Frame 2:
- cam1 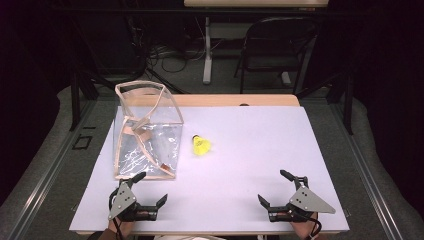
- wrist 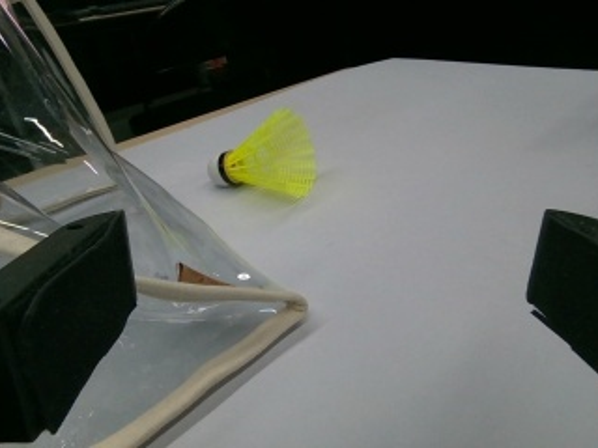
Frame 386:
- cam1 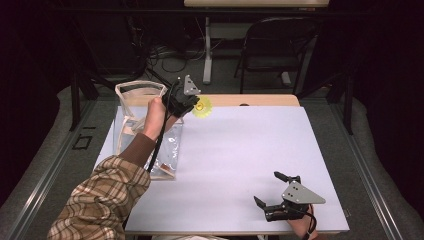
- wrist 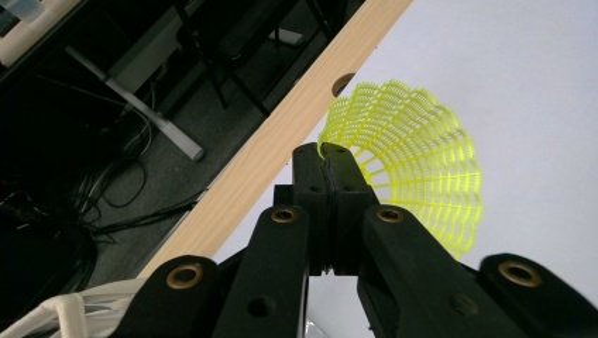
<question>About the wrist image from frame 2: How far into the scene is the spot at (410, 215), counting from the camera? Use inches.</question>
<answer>Approx. 10.3 inches</answer>
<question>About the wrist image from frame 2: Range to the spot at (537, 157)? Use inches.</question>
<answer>Approx. 12.4 inches</answer>
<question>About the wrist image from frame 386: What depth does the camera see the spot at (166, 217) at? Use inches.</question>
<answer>Approx. 52.9 inches</answer>
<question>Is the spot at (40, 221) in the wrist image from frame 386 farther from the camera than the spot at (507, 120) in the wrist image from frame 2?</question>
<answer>Yes</answer>
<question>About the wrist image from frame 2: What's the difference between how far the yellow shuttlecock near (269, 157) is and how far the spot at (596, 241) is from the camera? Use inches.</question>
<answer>Approx. 9.3 inches</answer>
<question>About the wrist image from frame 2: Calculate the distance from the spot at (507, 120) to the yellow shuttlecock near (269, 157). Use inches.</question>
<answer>Approx. 9.7 inches</answer>
